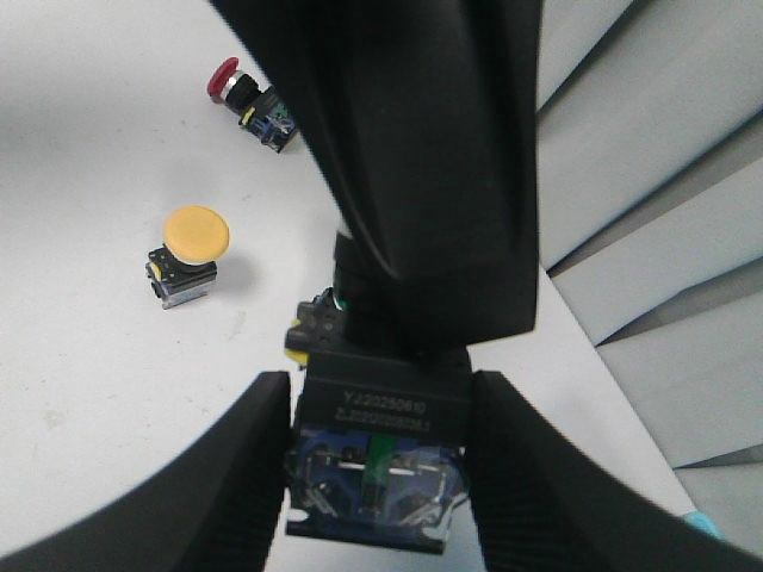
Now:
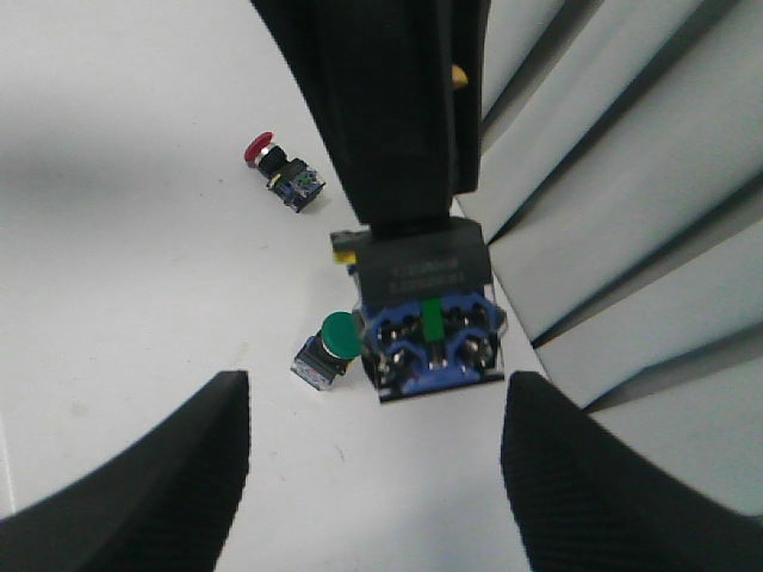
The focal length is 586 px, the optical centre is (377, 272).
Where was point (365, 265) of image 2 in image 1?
moved
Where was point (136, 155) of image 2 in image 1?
[75, 98]
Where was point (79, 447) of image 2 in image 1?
[63, 462]
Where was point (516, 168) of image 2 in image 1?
hidden
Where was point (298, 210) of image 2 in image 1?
[279, 149]
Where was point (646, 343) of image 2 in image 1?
[689, 267]
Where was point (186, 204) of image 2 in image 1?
[146, 154]
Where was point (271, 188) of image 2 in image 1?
[244, 126]
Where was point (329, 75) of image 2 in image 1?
moved
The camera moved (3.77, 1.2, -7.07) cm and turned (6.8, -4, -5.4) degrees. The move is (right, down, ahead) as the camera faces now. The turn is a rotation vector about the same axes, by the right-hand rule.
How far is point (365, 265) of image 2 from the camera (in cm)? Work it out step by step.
Same point in image 1: it moved, so can't triangulate
Estimated depth ≈ 13.8 cm
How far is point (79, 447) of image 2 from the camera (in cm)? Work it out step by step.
Same point in image 1: (63, 462)
Lens distortion: small
With the camera's turn undone = (63, 462) rotated by (-6.8, 4, 5.4) degrees = (82, 504)
Shift in y = 504 - 447 = 57 px
Pixels from centre = 504 - 272 = 232 px
Depth = (focal length · move down - pixels from centre · move ahead) / shift = (586 · 1.2 - 232 · (-7.07)) / 57 = (703.2 - (-1640.24)) / 57 = 2343.44 / 57 = 41.1 cm
